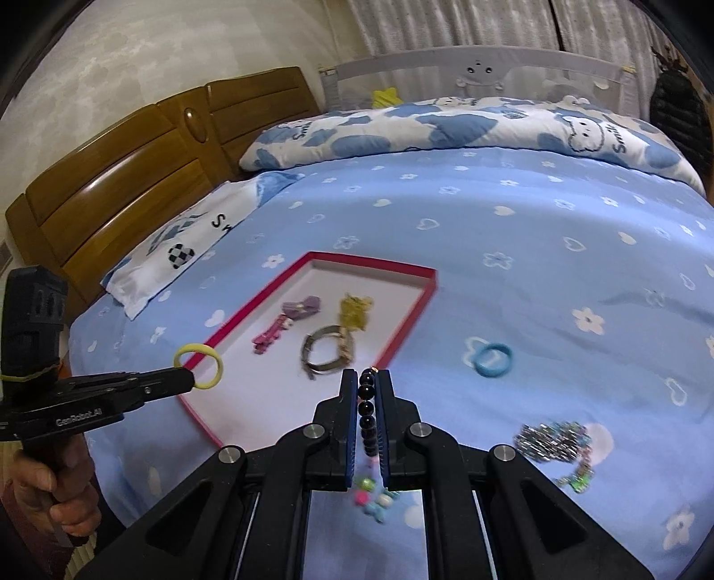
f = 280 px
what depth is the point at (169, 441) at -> about 224 millimetres
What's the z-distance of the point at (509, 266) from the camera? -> about 313 millimetres
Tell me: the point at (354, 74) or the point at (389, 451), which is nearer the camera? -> the point at (389, 451)
